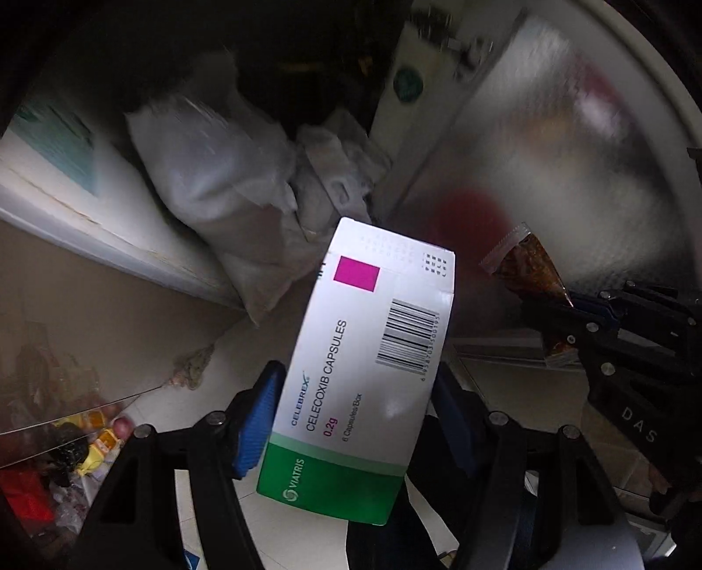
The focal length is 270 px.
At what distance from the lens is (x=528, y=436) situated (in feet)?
0.20

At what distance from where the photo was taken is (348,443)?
0.09 metres

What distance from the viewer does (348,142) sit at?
38.2cm

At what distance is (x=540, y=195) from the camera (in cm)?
20.8

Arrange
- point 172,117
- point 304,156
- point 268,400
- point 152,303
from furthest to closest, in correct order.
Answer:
point 304,156 > point 152,303 > point 172,117 > point 268,400

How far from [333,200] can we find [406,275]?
1.408ft

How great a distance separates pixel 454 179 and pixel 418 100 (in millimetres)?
114

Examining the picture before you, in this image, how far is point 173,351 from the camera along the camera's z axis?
466mm

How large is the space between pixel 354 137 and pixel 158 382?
729mm

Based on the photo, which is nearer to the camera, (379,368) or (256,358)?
(379,368)

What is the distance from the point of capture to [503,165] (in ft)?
0.74

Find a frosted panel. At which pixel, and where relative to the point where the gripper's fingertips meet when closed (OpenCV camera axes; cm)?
(571,176), offset (18.9, -14.0, 2.9)

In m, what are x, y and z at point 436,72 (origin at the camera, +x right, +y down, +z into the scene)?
(0.083, -0.228, 0.192)

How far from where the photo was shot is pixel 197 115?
196 mm

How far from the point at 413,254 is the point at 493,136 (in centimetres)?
20.6

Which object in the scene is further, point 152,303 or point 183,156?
point 152,303

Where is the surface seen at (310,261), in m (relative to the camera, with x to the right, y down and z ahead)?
(-0.098, -0.078, 0.589)

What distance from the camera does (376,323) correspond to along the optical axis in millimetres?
103
